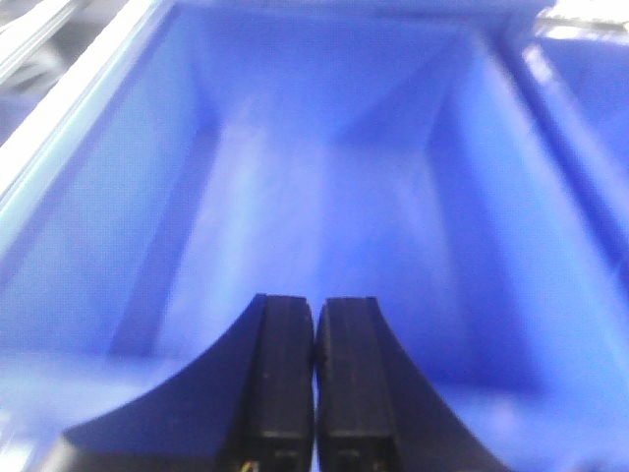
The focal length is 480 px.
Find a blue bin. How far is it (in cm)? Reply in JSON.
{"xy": [313, 156], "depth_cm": 61.6}
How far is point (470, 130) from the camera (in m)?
0.49
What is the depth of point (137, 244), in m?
0.45
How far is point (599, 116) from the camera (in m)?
0.64
